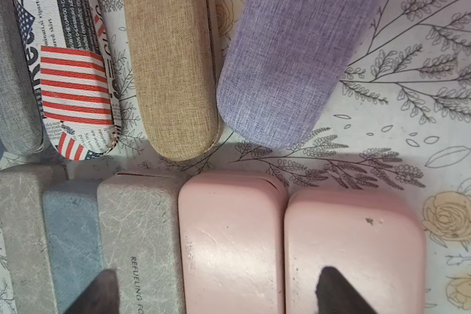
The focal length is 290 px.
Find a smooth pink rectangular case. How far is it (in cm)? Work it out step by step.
Location: (233, 249)
Endpoints: (183, 279), (283, 279)
Size in the image = 283 - 183 = 100 px
Physical size ≈ 6.8 cm
Depth = focal length · physical size / size in the image = 290 · 6.8 / 100 = 19.7 cm
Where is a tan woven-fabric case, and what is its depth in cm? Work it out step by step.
Location: (169, 22)
Endpoints: (125, 24), (212, 14)
Size in the image = √((212 - 125)² + (24 - 14)²) = 88 px
Physical size ≈ 6.0 cm
Depth = focal length · physical size / size in the image = 290 · 6.0 / 88 = 19.8 cm
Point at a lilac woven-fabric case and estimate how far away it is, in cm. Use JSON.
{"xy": [323, 0], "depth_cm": 14.8}
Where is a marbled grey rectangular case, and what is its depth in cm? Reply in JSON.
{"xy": [142, 227], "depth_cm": 20.7}
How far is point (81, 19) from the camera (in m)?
0.221
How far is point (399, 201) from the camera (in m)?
0.158
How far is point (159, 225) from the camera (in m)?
0.201
